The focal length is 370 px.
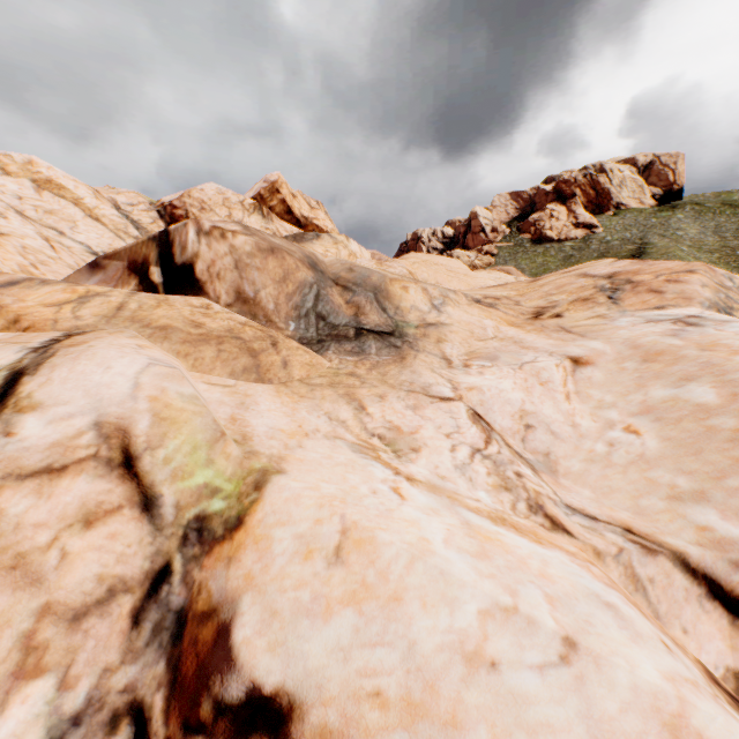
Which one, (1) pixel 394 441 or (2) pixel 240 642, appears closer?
(2) pixel 240 642

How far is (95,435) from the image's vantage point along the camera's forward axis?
14.4 ft

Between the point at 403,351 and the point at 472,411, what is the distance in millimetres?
2774

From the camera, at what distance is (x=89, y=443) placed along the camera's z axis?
170 inches

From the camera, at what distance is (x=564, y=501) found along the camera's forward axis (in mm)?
6129

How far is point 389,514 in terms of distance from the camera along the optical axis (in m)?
4.60

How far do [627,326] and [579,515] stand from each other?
288 inches

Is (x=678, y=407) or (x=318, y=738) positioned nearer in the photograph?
(x=318, y=738)

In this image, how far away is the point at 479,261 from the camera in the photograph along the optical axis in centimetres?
7219

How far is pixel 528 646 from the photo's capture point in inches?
121

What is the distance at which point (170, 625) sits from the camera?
400 cm

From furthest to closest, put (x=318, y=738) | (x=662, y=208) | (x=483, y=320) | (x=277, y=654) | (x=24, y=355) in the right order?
(x=662, y=208), (x=483, y=320), (x=24, y=355), (x=277, y=654), (x=318, y=738)

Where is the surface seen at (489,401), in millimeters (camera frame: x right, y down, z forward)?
(2673, 710, 8266)

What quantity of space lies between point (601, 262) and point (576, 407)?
12.6 meters

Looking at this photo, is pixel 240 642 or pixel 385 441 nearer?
pixel 240 642

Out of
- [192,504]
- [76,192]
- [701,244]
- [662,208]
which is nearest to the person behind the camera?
[192,504]

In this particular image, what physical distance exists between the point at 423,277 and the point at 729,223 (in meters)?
70.2

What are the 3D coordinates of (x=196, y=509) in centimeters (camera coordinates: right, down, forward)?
(-216, 176, 463)

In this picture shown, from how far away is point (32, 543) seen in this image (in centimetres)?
373

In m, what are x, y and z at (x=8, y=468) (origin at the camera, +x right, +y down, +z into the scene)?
(-3.85, 1.05, 3.94)

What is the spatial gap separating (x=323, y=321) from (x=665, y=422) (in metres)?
8.34

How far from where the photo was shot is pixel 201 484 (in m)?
4.79

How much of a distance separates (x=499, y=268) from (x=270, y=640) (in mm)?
38063
